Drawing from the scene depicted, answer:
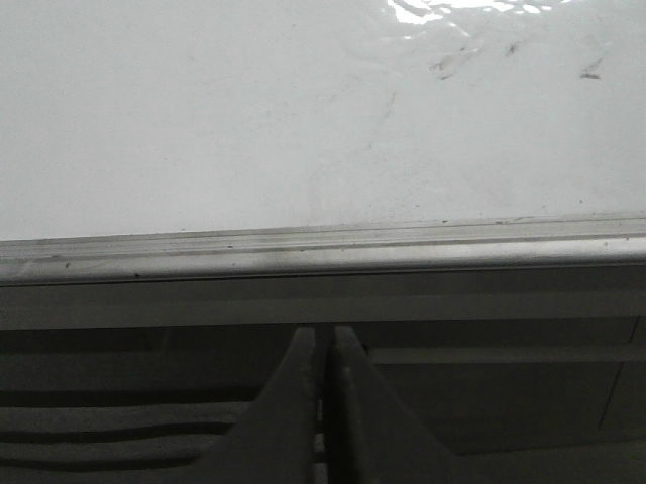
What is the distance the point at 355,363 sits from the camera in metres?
0.093

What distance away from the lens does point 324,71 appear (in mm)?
233

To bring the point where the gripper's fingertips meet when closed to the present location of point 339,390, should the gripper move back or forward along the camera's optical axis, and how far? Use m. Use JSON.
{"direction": "back", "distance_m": 0.031}

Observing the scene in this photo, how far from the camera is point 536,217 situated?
217 mm

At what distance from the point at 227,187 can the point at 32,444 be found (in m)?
0.319

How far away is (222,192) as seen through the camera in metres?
0.234

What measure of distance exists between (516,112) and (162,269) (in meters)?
0.175

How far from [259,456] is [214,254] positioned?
172 mm

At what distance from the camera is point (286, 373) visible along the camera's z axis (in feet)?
0.290

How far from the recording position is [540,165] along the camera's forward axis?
8.56 inches

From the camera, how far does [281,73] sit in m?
0.236

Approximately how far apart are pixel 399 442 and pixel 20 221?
0.238m

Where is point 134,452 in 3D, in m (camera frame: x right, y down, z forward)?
(-0.150, 0.183, 0.399)

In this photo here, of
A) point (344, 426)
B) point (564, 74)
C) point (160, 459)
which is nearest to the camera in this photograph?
point (344, 426)

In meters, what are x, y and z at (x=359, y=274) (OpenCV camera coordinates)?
(0.016, 0.024, 0.225)

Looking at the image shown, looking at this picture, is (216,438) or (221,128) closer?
(221,128)

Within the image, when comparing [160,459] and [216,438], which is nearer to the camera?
[216,438]

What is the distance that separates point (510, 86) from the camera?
0.727 feet

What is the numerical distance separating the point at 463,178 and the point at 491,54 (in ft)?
0.187

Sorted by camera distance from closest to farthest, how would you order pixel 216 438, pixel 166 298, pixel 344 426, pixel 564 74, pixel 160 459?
pixel 344 426 → pixel 564 74 → pixel 166 298 → pixel 216 438 → pixel 160 459

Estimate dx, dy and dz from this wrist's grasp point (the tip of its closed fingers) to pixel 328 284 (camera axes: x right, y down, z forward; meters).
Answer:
(0.003, -0.004, 0.114)

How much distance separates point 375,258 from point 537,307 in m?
0.082

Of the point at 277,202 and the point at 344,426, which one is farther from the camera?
the point at 277,202

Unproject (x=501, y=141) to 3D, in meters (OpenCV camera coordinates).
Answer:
(0.078, -0.035, 0.220)

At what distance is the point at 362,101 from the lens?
0.230m

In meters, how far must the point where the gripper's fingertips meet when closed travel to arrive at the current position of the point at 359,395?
0.035

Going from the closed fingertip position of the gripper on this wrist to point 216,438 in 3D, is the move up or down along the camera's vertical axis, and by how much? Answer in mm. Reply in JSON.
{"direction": "down", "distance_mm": 130}
